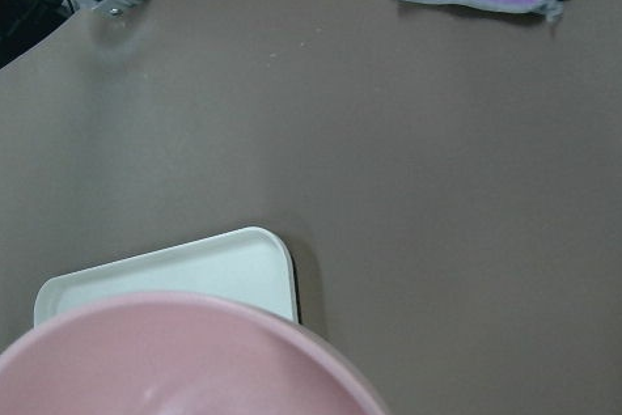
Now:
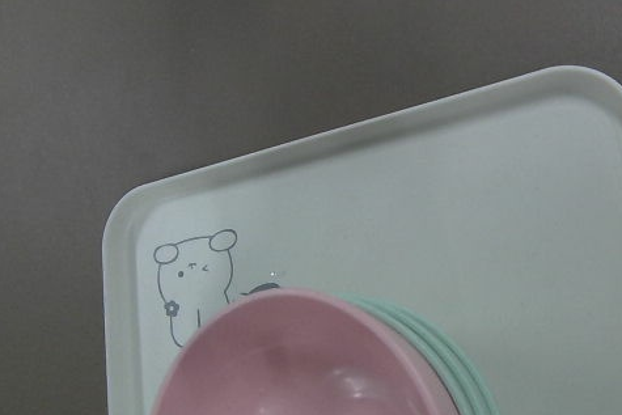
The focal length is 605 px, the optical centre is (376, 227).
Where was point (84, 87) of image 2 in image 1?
[30, 201]
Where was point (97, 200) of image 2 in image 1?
[37, 281]
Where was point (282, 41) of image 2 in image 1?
[131, 183]
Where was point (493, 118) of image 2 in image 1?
[230, 251]
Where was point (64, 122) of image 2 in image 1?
[20, 224]
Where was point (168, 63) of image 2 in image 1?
[73, 190]
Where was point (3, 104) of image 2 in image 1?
out of view
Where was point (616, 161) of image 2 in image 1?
[286, 288]
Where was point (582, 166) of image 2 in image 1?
[270, 289]
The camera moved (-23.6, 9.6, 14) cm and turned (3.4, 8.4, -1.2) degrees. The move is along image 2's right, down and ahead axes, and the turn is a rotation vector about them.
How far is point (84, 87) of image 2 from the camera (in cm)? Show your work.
In image 1: (30, 201)
Lens distortion: small
Without the rotation = (30, 201) rotated by (-3.4, -8.4, 1.2) degrees = (-99, 227)
Shift in x = -99 − 84 = -183 px
Pixels from centre = -99 − 376 = -475 px
Depth = (focal length × move right − pixels from centre × move ahead) / shift = (605 × (-23.6) − (-475) × 14) / (-183) = (-14278 − (-6650)) / (-183) = -7628 / (-183) = 41.7 cm
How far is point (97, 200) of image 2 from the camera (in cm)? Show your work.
In image 1: (37, 281)
Lens distortion: small
Without the rotation = (37, 281) rotated by (-3.4, -8.4, 1.2) degrees = (-96, 316)
Shift in x = -96 − 97 = -193 px
Pixels from centre = -96 − 376 = -472 px
Depth = (focal length × move right − pixels from centre × move ahead) / shift = (605 × (-23.6) − (-472) × 14) / (-193) = (-14278 − (-6608)) / (-193) = -7670 / (-193) = 39.7 cm
